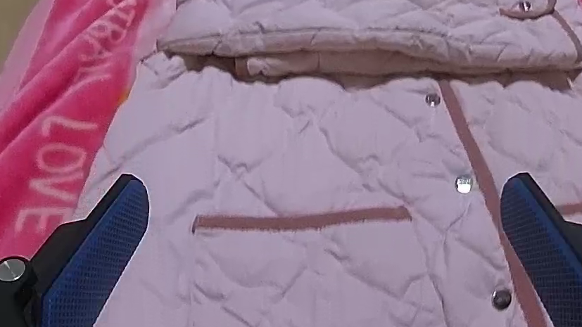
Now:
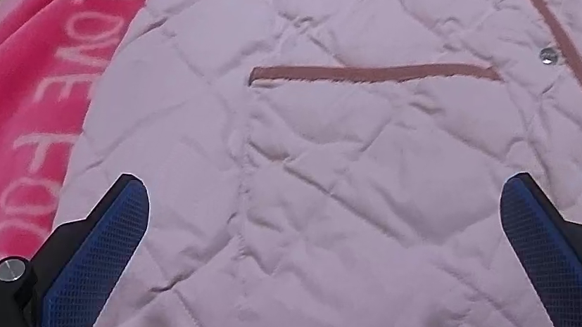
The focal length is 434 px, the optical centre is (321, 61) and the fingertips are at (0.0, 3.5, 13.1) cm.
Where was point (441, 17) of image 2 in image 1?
[363, 155]
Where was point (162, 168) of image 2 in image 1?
[126, 304]
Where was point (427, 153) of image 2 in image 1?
[334, 297]
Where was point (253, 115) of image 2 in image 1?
[197, 261]
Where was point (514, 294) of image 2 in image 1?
out of view
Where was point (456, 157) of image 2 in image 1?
[358, 299]
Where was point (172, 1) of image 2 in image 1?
[126, 147]
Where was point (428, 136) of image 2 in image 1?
[336, 282]
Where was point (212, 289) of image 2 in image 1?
out of view
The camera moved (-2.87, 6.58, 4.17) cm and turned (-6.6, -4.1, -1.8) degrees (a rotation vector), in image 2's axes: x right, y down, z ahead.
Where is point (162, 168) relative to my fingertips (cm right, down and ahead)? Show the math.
Same point in image 1: (126, 304)
Lens distortion: too large to triangulate
Estimated depth: about 18.4 cm
Right of the camera: about -7.2 cm
Down from the camera: about 4.9 cm
Offset = (right, down, depth) - fingertips = (-7.2, 4.9, 18.4) - (0.0, 3.5, 13.1) = (-7.2, 1.4, 5.3) cm
Between the fingers? no
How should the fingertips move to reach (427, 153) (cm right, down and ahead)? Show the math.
Same point in image 1: (334, 297)
Lens distortion: too large to triangulate
Estimated depth: about 19.5 cm
Right of the camera: about 4.9 cm
Down from the camera: about 4.3 cm
Offset = (right, down, depth) - fingertips = (4.9, 4.3, 19.5) - (0.0, 3.5, 13.1) = (4.9, 0.8, 6.4) cm
Between the fingers? no
